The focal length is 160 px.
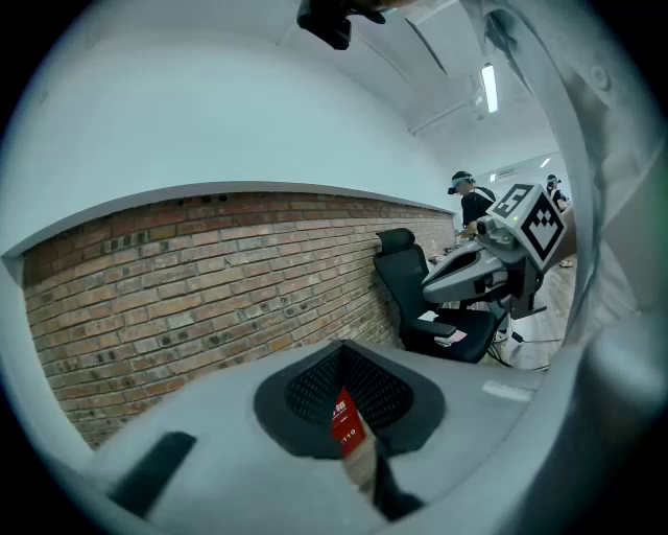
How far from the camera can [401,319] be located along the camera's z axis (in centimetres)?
96.4

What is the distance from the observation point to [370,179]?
3.320 feet

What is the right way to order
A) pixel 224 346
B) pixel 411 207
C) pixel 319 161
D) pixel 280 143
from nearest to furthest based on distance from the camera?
pixel 224 346 → pixel 280 143 → pixel 319 161 → pixel 411 207

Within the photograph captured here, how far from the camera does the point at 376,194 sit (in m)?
1.057

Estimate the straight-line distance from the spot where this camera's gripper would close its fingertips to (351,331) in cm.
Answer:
90.6

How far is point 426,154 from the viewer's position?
7.078 ft

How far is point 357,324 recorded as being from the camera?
976 mm

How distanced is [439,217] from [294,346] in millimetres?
2855

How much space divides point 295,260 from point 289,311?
0.836ft

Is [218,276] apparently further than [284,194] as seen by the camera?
No

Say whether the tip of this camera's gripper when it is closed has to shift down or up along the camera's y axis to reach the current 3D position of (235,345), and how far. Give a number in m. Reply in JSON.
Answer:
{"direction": "down", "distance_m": 0.284}

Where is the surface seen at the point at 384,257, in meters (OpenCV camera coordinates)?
(0.321, -0.054, 1.018)

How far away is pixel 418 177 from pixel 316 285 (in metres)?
1.800

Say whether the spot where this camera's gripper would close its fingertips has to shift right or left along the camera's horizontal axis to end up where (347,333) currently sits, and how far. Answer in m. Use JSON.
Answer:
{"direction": "right", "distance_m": 0.058}

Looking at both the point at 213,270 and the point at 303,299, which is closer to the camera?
the point at 213,270

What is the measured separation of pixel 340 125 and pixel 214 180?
0.958 metres

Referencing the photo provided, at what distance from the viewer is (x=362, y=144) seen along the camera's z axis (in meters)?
1.029

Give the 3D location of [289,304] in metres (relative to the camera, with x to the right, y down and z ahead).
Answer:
(-0.224, 0.188, 0.731)

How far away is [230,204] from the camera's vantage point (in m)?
0.607

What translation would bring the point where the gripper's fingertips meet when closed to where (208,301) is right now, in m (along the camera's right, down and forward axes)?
(-0.520, 0.090, 0.412)

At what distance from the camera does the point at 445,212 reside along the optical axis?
254.3 centimetres

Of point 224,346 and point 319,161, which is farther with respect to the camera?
point 319,161

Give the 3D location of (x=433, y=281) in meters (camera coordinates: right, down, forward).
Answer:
(0.130, 0.021, 0.191)

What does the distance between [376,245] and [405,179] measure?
2.724 ft

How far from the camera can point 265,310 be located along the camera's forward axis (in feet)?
2.160

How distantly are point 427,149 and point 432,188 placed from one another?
114.2 centimetres

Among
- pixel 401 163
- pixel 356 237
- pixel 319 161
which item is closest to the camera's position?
pixel 319 161
